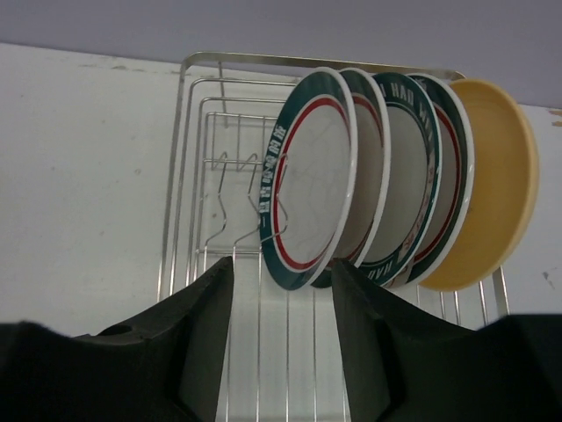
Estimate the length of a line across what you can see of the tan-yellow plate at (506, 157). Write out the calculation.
Real span ~ 15.8 cm
Edge pixels: (472, 283), (501, 89)
Span in the image = sqrt((501 - 472)**2 + (283 - 89)**2) = 196 px
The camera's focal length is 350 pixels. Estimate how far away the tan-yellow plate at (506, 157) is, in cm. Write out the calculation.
Depth = focal length * real span / span in the image = 350 * 15.8 / 196 = 28.2 cm
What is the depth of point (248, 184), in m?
0.425
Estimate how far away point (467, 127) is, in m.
0.243
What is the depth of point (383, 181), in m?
0.238
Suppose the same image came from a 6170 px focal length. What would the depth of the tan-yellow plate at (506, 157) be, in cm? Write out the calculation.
Depth = focal length * real span / span in the image = 6170 * 15.8 / 196 = 497.4 cm
